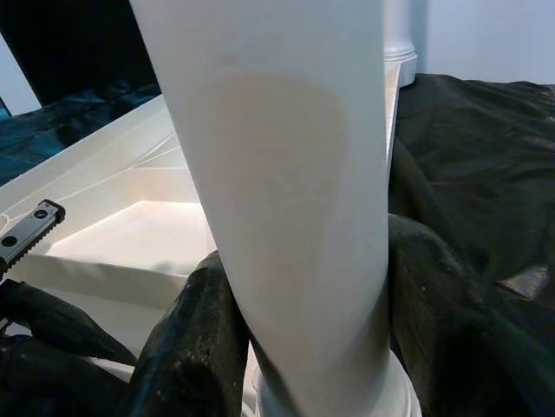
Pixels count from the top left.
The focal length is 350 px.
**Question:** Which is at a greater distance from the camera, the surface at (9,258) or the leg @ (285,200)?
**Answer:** the surface at (9,258)

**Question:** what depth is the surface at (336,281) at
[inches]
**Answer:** about 2.4 inches

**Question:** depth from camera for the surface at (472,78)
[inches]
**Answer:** about 20.7 inches

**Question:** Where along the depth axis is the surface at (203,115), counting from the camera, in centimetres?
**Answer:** about 5.4 centimetres

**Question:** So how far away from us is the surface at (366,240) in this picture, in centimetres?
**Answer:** about 6.1 centimetres

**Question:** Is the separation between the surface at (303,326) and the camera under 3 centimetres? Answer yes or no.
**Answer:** no

